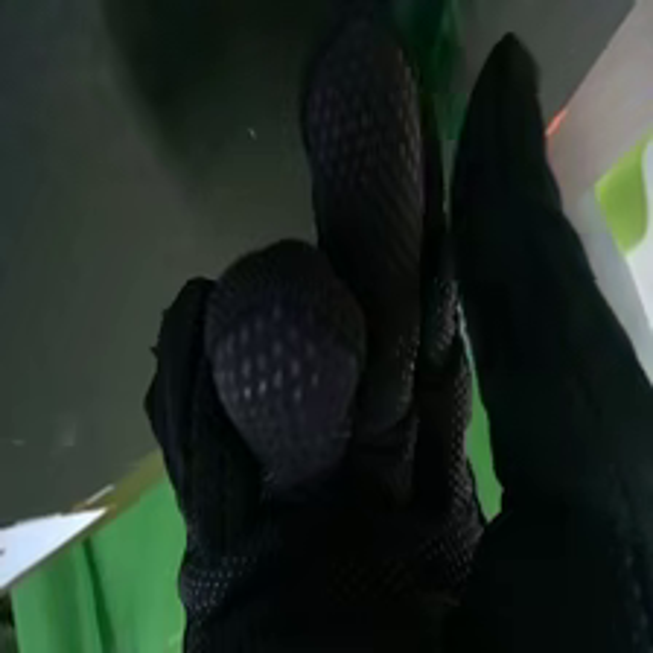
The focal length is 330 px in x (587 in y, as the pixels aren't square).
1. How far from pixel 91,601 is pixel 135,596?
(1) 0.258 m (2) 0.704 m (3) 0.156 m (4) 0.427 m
3
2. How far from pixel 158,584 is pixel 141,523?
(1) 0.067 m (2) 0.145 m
2
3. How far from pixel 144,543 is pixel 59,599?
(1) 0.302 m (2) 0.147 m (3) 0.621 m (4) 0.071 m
1
